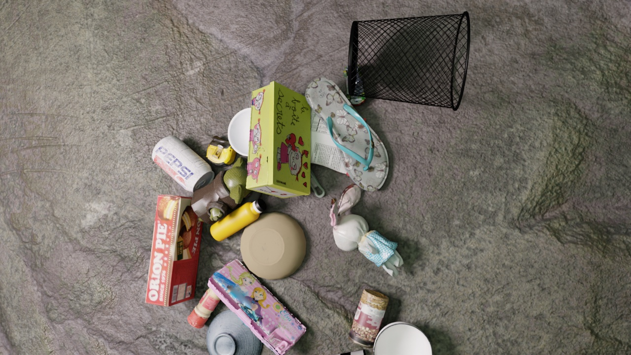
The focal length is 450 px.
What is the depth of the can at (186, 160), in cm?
104.7
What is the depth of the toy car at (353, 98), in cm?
98.8
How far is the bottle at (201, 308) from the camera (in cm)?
102.4
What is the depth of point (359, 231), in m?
0.891
